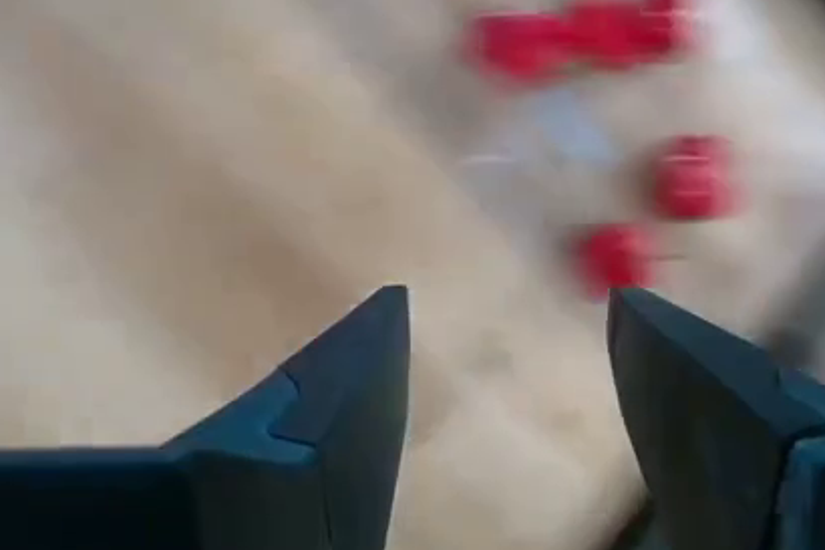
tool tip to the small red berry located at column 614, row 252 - 7 inches.
